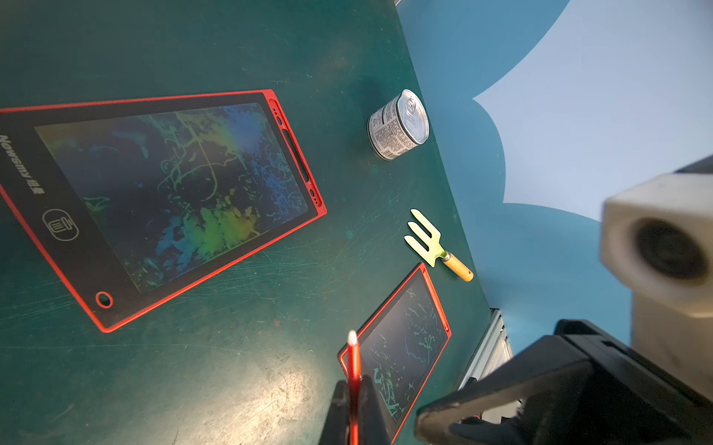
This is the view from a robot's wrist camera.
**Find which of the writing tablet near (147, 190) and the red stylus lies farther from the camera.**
the writing tablet

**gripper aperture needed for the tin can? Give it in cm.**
approx. 9.3 cm

